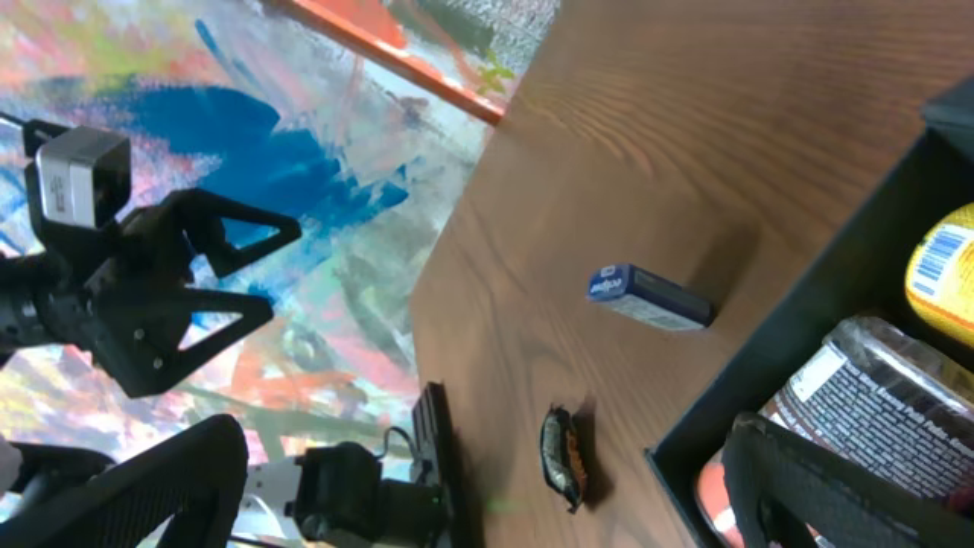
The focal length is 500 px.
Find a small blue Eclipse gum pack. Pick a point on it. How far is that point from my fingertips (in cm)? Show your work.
Where the fingertips would meet: pixel (481, 453), depth ≈ 9.5 cm
Small blue Eclipse gum pack: pixel (636, 294), depth ≈ 30.8 cm
Forward = object depth − fingertip depth = 30.8 − 9.5 = 21.3 cm
Right of the fingertips ≈ 9.6 cm
Down from the fingertips ≈ -2.1 cm
Straight-line distance = √(forward² + right² + down²) = √(21.3² + 9.6² + (-2.1)²) = 23.5 cm
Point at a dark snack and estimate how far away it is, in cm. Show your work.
Location: (563, 469)
Edge pixels: (549, 410), (574, 512)
Span in the image = √((574 − 549)² + (512 − 410)²) = 105 px
True span ≈ 7.6 cm
Depth = focal length × true span ÷ span in the image = 500 × 7.6 ÷ 105 = 36.2 cm
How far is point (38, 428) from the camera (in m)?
1.055
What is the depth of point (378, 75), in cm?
85.8
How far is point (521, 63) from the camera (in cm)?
88.5
